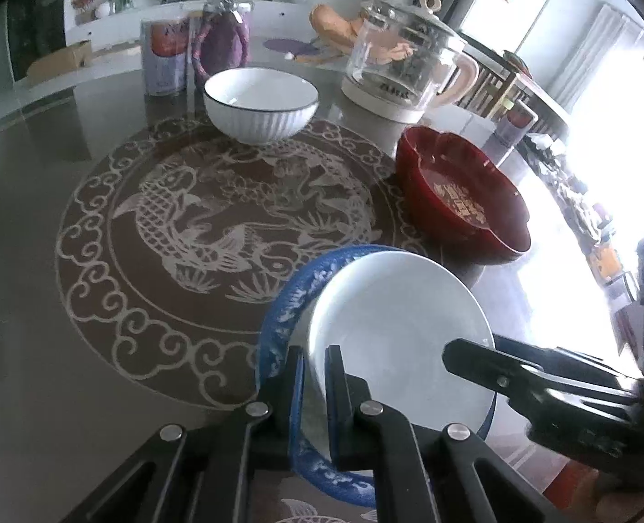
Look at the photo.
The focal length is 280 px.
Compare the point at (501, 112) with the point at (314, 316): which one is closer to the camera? The point at (314, 316).
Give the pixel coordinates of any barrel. Not in the image.
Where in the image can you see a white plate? (395, 316)
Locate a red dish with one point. (463, 198)
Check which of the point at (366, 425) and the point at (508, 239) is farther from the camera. The point at (508, 239).
